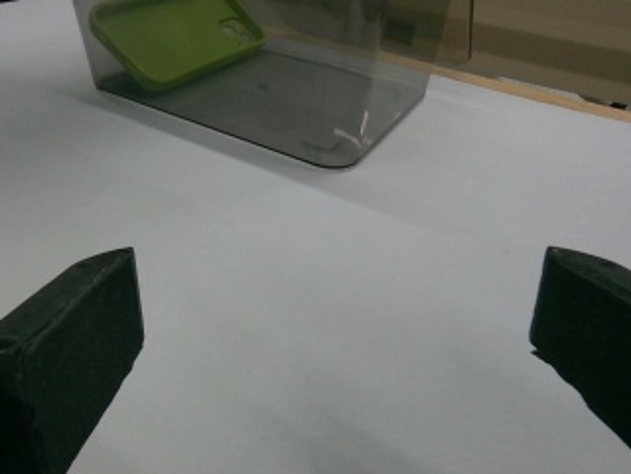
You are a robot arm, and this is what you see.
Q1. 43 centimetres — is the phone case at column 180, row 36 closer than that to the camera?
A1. Yes.

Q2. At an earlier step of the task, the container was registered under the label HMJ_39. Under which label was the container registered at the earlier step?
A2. The container was registered under the label HMJ_39.

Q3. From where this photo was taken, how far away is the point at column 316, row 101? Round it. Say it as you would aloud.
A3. Twenty-three centimetres.

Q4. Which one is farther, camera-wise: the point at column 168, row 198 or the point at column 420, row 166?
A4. The point at column 420, row 166.

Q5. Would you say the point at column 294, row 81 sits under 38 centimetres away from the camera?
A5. Yes.

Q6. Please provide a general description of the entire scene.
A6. A white surface fills most of the view, with a transparent, grey-tinted container standing near the top and a green phone case inside it. Two dark gripper fingers extend into view from the left and right edges. A light brown area is visible in the background at the upper right.

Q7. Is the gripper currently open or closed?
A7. The gripper is open.

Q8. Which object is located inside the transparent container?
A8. A green phone case is inside the transparent container.

